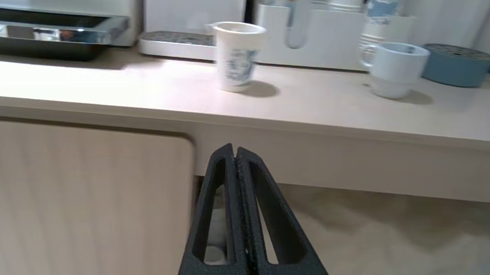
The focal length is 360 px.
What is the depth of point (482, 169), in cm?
49.9
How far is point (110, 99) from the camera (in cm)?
48.5
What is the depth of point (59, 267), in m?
0.650
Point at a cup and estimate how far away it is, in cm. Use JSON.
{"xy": [396, 66], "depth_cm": 54.0}
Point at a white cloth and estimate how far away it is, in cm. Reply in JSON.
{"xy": [434, 261], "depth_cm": 73.3}
